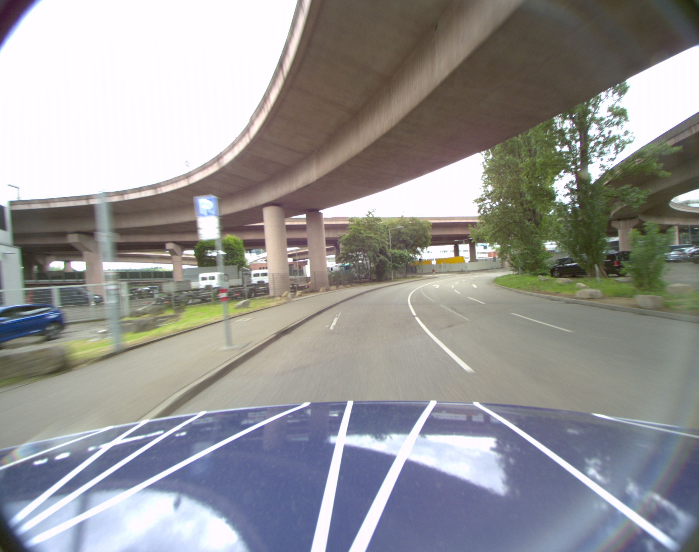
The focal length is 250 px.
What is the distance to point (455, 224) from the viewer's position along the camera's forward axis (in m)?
65.5

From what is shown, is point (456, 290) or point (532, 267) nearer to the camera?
point (456, 290)

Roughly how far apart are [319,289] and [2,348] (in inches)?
821

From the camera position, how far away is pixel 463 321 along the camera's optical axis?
8178 mm

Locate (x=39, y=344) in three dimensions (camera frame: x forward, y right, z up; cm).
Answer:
(847, -1074, -228)

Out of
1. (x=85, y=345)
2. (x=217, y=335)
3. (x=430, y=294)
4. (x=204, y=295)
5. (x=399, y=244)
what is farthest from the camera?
(x=399, y=244)

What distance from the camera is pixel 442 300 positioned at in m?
14.3

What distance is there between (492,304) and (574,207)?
397 inches

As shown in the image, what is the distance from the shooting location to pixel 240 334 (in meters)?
7.04

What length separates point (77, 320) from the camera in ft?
54.7

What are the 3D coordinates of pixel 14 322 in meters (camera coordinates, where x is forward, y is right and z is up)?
(9.03, -12.39, -1.62)

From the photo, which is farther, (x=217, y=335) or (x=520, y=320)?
(x=520, y=320)

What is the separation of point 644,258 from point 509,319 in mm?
7864

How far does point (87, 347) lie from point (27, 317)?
3.46 metres

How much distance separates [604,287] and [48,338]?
2603 centimetres

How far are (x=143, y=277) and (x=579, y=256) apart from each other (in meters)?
88.3

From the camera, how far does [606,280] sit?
14.9 meters

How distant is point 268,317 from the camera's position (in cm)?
968

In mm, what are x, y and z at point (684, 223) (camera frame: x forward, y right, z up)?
(73883, 100554, 16530)

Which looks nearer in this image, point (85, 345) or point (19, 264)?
point (85, 345)

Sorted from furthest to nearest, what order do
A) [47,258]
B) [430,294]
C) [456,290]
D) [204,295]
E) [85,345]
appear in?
[47,258] > [204,295] > [456,290] > [430,294] > [85,345]

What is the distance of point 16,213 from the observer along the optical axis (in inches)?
1315

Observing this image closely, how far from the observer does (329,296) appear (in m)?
18.0
